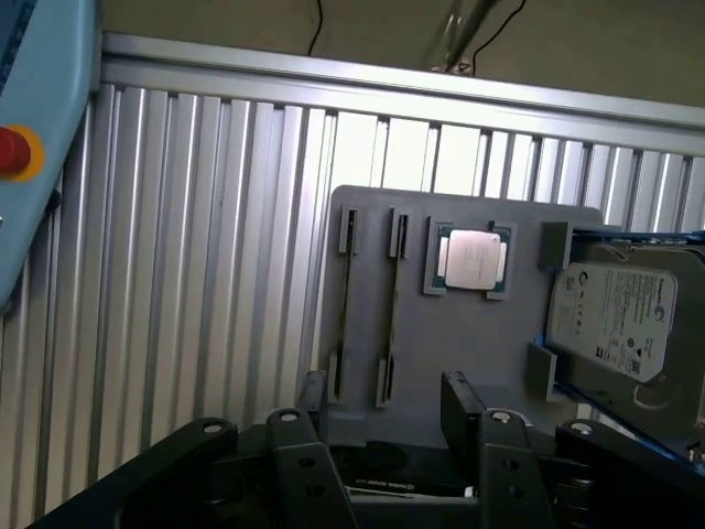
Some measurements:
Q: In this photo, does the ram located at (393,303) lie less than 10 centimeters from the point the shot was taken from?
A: no
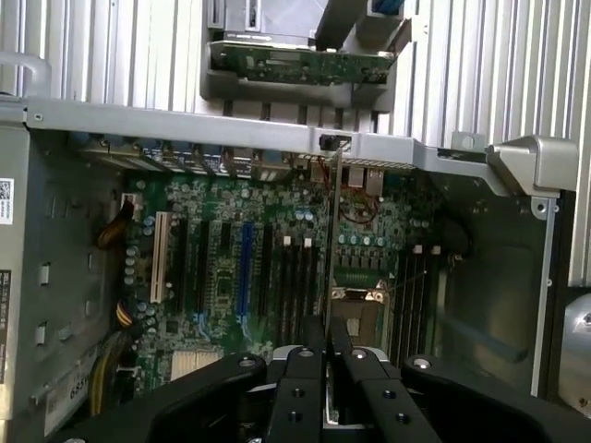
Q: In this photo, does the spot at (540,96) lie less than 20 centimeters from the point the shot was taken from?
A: no
